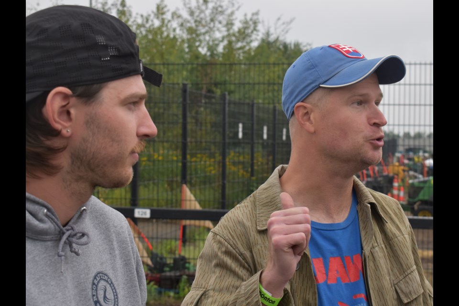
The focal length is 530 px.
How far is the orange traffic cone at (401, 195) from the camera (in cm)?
941.4
